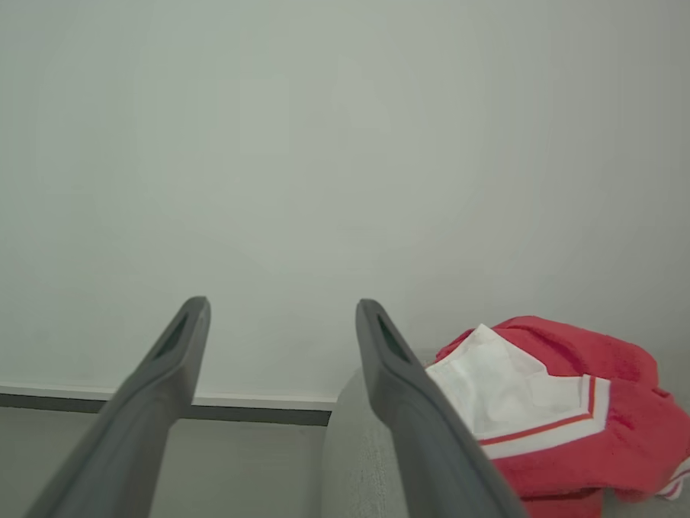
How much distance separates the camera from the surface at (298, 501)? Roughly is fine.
62 centimetres
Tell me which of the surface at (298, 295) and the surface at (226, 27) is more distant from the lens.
The surface at (298, 295)
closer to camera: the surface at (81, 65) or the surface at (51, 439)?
The surface at (81, 65)
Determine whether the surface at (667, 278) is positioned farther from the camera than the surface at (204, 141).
Yes
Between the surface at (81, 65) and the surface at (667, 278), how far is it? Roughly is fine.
105 centimetres
